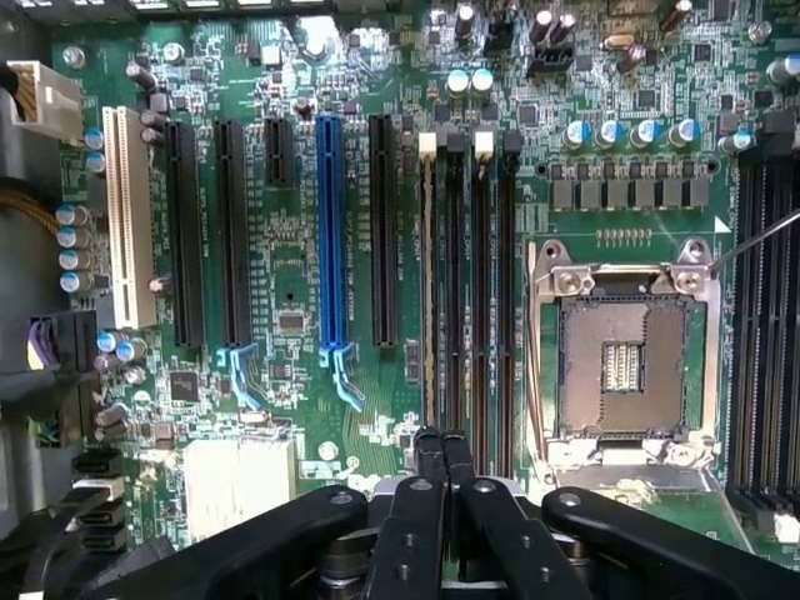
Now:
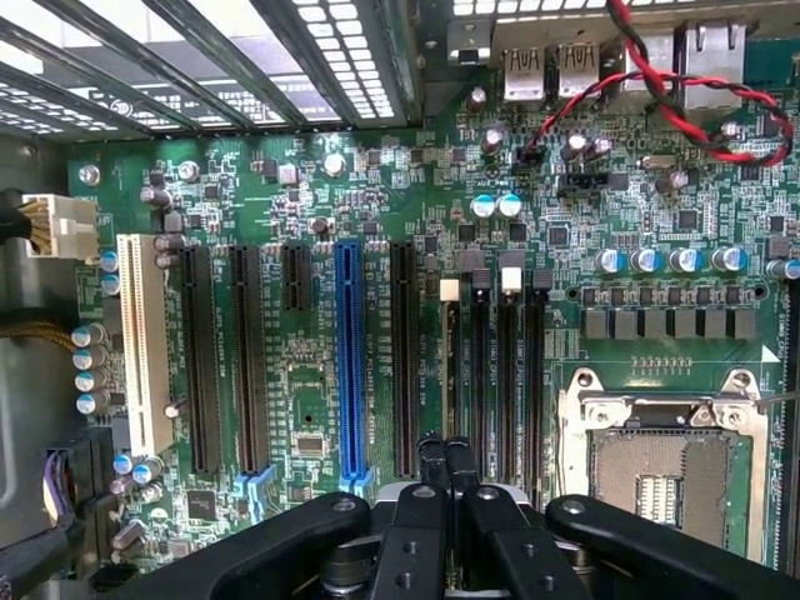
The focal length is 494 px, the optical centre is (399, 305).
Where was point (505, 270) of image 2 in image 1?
[479, 136]
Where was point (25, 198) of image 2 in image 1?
[9, 63]
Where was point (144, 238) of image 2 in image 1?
[130, 112]
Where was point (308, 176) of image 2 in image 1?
[291, 59]
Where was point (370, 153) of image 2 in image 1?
[351, 36]
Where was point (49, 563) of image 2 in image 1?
[38, 392]
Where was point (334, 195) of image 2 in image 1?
[316, 77]
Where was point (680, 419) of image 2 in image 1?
[642, 288]
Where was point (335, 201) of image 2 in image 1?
[317, 83]
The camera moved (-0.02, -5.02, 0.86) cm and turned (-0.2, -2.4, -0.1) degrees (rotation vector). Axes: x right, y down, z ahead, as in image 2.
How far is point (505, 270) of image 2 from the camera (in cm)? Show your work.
Match in image 1: (479, 136)
Lens distortion: small
Without the rotation = (479, 136) rotated by (0.2, 2.4, 0.1) degrees = (501, 133)
Parallax in y = 133 - 270 = -137 px
Pixels from centre = 133 - 305 = -172 px
Depth = (focal length * move down - pixels from centre * move ahead) / parallax = (494 * (-5.02) - (-172) * 0.86) / (-137) = (-2479.88 - (-147.92)) / (-137) = -2331.96 / (-137) = 17.0 cm
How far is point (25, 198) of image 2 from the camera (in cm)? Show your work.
Match in image 1: (9, 63)
Lens distortion: small
Without the rotation = (9, 63) rotated by (0.2, 2.4, 0.1) degrees = (41, 68)
Parallax in y = 68 - 198 = -130 px
Pixels from centre = 68 - 305 = -237 px
Depth = (focal length * move down - pixels from centre * move ahead) / parallax = (494 * (-5.02) - (-237) * 0.86) / (-130) = (-2479.88 - (-203.82)) / (-130) = -2276.06 / (-130) = 17.5 cm
